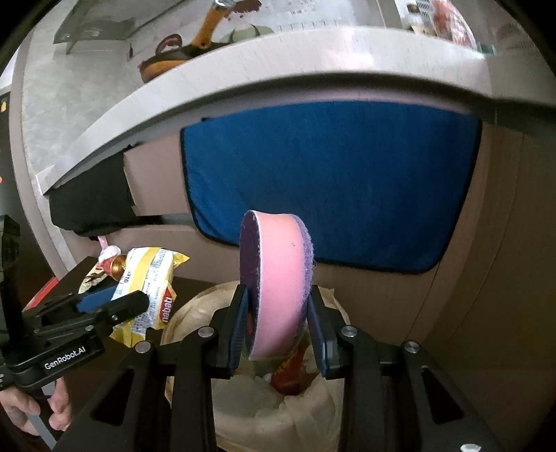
Tell me how much more distant point column 230, row 199 is than point column 406, row 345. Use centimeters. Digits only.
=> 20.7
If you measured from the camera, how much farther would point column 237, row 66 be than point column 171, row 361 (centimeters)? Digits only.
=> 10.2
What's the depth to point column 381, row 115 (centimeters)? Digits only.
=> 17.2
I need to know: is point column 363, row 404 over 2.7 cm from the camera?
=> Yes.
Is point column 380, row 154 at less than 10 cm from the camera?
=> No.
Now find how far point column 237, row 66 is from point column 381, row 115. Use centimeters. Digits only.
=> 15.5
